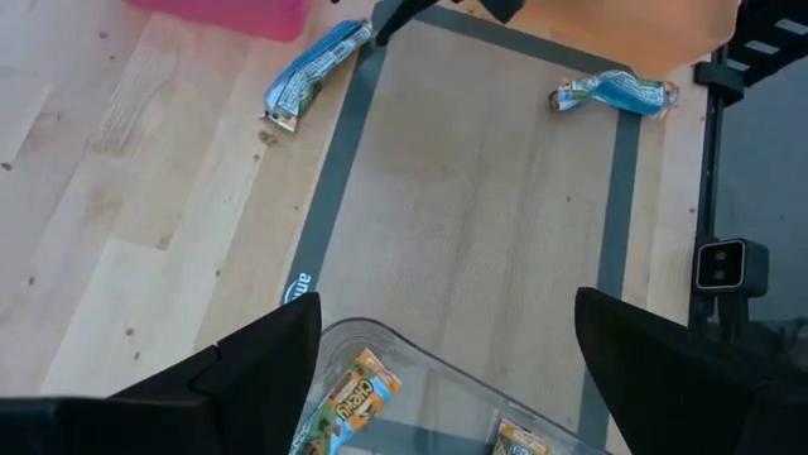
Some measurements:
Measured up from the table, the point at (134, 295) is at 0.000 metres.
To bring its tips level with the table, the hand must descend 0.243 metres.
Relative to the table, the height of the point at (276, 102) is 0.019 metres.
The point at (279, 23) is 0.015 metres above the table.
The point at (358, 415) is 0.025 metres above the table.
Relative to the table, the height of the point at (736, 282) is 0.046 metres.
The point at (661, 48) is 0.035 metres above the table.
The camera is 0.352 metres above the table.
